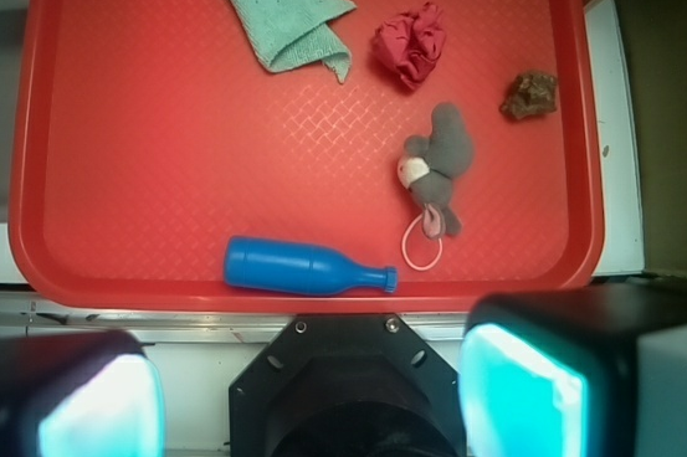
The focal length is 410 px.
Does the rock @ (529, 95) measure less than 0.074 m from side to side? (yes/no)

Yes.

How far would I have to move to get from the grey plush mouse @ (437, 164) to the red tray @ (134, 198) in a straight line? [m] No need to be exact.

0.21 m.

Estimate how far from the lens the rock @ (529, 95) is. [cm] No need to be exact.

28 cm.

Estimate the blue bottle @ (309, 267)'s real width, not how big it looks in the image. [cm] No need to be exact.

3 cm.

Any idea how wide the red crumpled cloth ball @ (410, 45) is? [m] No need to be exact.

0.05 m.

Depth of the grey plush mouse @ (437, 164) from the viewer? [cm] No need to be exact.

27 cm.

